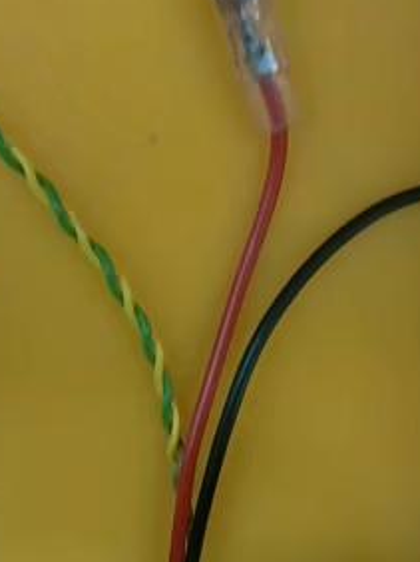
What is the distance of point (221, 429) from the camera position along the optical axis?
10.4cm

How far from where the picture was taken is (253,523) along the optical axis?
11.0 cm

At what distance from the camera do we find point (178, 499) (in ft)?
0.347

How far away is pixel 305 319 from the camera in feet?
0.336

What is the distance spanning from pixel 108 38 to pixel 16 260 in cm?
2.9

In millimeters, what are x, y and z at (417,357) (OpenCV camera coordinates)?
(28, 10, 105)

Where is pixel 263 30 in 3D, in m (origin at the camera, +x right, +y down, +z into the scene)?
(0.006, -0.029, 0.090)

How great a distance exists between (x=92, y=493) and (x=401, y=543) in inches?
1.75

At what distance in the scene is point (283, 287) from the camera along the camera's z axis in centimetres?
10.1

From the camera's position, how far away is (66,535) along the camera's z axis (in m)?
0.109

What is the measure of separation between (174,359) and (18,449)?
0.024 metres

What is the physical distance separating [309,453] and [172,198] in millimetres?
40

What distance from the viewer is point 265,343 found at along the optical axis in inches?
4.06

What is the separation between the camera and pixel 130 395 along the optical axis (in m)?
0.104

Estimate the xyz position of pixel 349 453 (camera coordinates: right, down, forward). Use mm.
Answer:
(19, 24, 108)

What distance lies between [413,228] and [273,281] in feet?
0.062

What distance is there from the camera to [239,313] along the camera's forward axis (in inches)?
4.01
